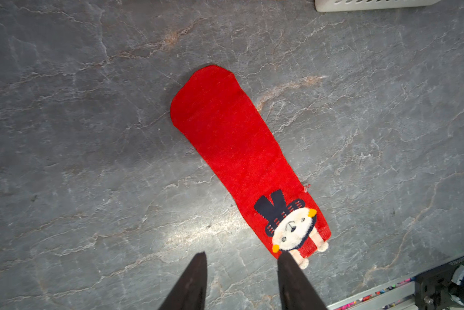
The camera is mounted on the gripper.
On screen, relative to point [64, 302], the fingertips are higher.
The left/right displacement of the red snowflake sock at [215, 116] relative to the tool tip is 1.0 in to the left.
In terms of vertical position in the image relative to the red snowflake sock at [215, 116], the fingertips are further down.
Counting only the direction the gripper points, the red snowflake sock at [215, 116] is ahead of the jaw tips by 5.3 in.
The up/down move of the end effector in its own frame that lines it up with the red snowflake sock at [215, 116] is 1.5 in up.
